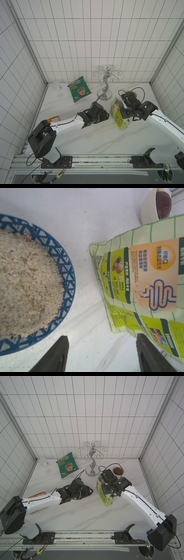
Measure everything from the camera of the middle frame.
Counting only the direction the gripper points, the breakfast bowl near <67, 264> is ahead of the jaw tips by 61 mm.
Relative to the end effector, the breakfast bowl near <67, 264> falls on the left.
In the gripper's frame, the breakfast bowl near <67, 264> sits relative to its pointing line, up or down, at 46 mm up.
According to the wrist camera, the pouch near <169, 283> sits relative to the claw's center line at 37 mm up.
